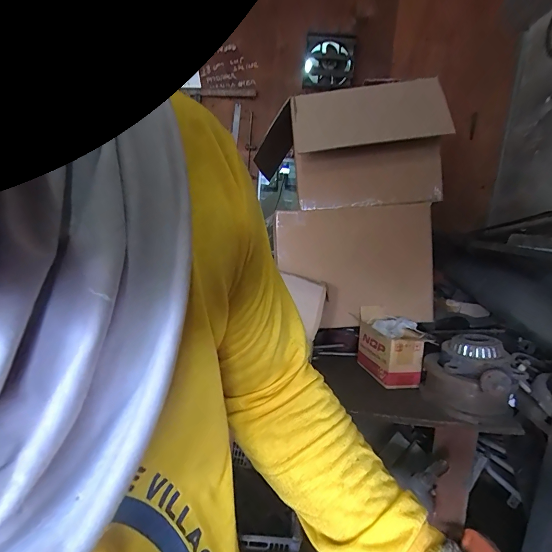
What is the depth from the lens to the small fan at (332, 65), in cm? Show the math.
Edge pixels: (328, 33), (328, 89)
Actual size parallel to the image plane ≈ 26.3 cm
Size in the image = 89 − 33 = 56 px
Focal length ≈ 360 px
Distance = focal length × actual size ÷ size in the image = 360 × 26.3 ÷ 56 = 169.1 cm
